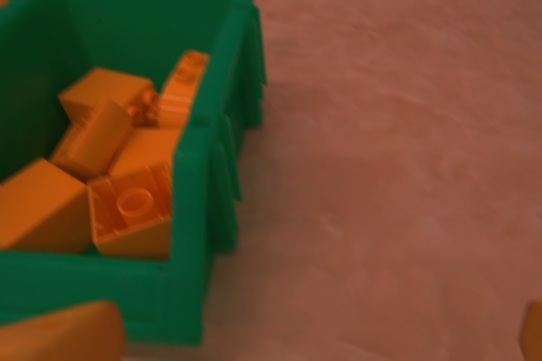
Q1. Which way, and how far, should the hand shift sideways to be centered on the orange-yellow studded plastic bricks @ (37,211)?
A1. 0.116 meters to the left

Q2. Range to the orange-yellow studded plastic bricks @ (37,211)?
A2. 0.164 meters

